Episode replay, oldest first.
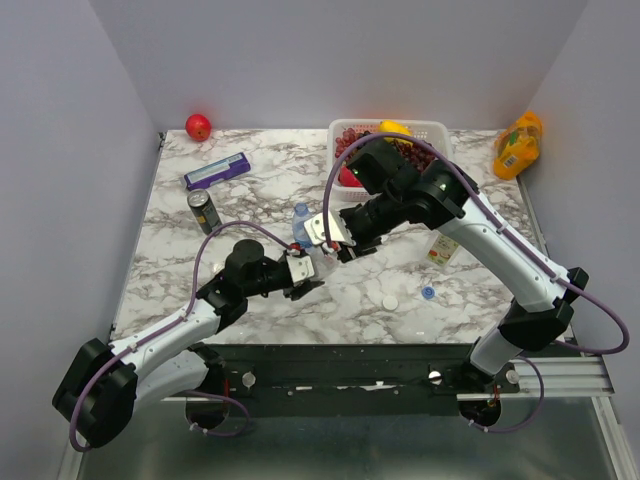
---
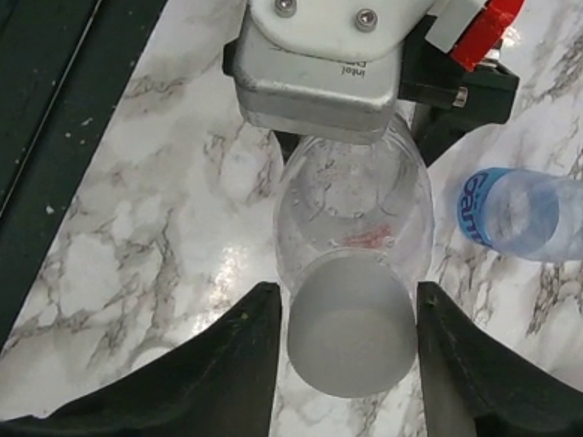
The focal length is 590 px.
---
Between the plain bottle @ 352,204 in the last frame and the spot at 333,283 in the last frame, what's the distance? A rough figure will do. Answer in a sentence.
As the crow flies, the plain bottle @ 352,204 in the last frame to the spot at 333,283 in the last frame is 0.06 meters.
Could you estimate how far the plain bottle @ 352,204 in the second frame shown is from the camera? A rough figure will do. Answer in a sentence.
Relative to the camera, the plain bottle @ 352,204 in the second frame shown sits at a depth of 0.19 meters.
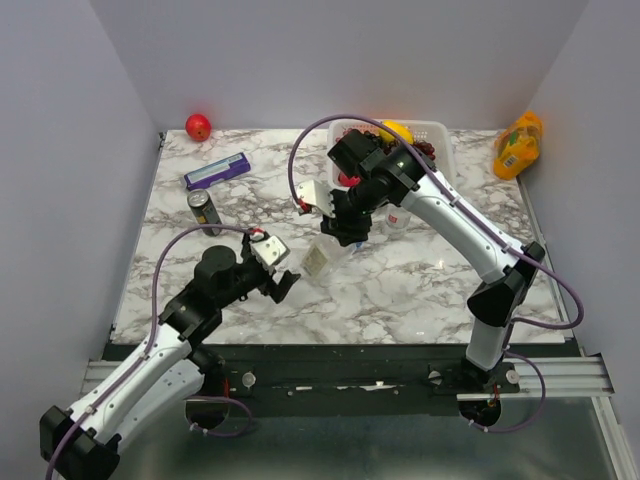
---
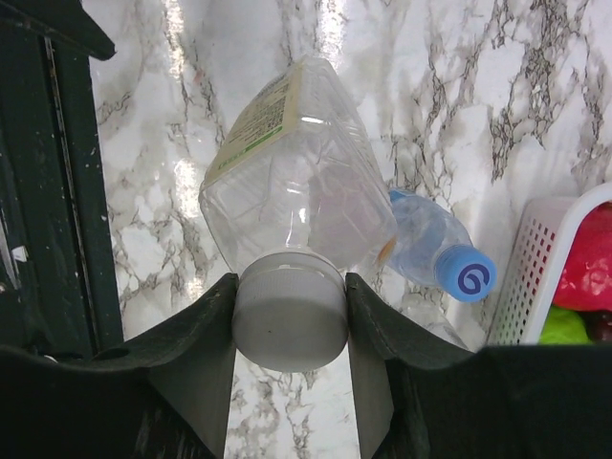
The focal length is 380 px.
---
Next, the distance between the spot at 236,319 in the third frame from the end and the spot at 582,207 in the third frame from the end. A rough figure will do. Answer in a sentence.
The Euclidean distance from the spot at 236,319 in the third frame from the end to the spot at 582,207 in the third frame from the end measures 0.28 meters.
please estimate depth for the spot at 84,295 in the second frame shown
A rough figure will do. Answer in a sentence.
The camera's distance to the spot at 84,295 in the second frame shown comes out to 0.43 meters.
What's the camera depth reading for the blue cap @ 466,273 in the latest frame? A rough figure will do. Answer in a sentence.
The range from the camera to the blue cap @ 466,273 in the latest frame is 0.22 meters.
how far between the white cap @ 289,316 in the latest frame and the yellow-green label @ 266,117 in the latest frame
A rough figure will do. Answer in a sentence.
Measured point to point, the white cap @ 289,316 in the latest frame and the yellow-green label @ 266,117 in the latest frame are 0.11 meters apart.
